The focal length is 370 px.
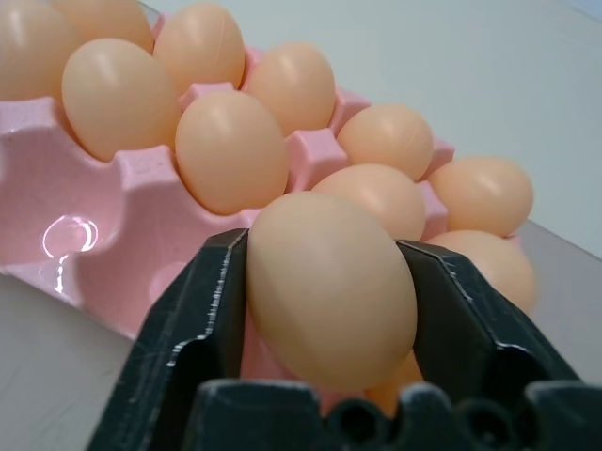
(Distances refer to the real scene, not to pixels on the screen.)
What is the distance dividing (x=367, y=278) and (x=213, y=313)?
0.106 ft

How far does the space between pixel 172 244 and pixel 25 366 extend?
2.24 inches

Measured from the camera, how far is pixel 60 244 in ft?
0.395

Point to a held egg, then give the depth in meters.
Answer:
[329, 287], 0.075 meters

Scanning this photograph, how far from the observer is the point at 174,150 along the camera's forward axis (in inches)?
5.13

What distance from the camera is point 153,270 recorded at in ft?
0.388

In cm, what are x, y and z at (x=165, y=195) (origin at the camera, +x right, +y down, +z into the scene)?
(-4.1, -0.9, 11.7)

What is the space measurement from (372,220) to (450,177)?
0.079 metres

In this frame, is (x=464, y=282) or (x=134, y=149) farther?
(x=134, y=149)

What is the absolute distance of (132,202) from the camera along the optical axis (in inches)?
4.50

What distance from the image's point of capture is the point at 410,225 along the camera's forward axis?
12.3 centimetres

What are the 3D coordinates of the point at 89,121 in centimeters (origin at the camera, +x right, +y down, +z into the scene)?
(-6.7, -3.4, 12.0)

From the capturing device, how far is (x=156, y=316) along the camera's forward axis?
6.2cm

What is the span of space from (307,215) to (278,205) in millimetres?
10

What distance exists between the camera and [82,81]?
0.121m

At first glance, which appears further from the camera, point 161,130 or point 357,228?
point 161,130

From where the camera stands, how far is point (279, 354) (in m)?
0.081

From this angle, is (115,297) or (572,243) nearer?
(115,297)
